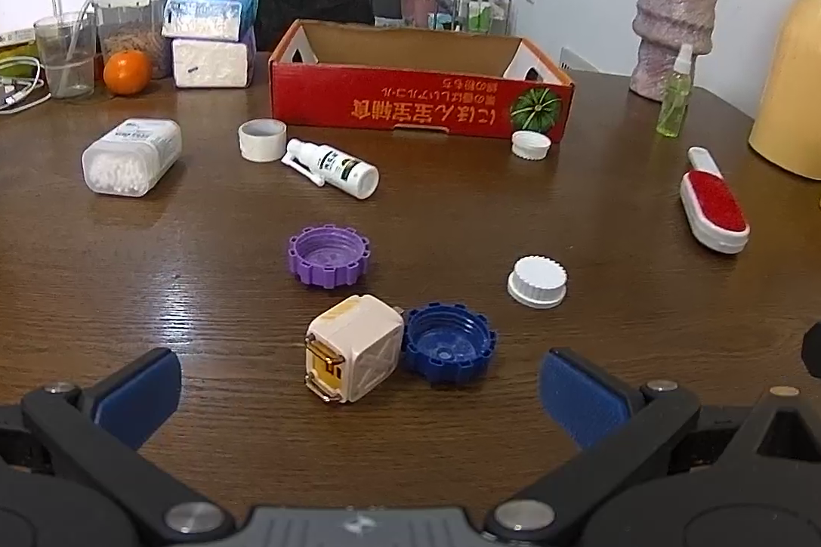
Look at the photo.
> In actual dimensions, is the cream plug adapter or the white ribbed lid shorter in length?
white ribbed lid
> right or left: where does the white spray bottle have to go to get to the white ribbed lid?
right
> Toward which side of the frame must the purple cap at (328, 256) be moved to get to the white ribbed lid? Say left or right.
right
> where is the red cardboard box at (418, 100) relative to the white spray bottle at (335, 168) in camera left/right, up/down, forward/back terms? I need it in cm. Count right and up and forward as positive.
(8.0, 8.0, 11.0)
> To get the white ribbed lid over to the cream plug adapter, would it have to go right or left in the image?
left
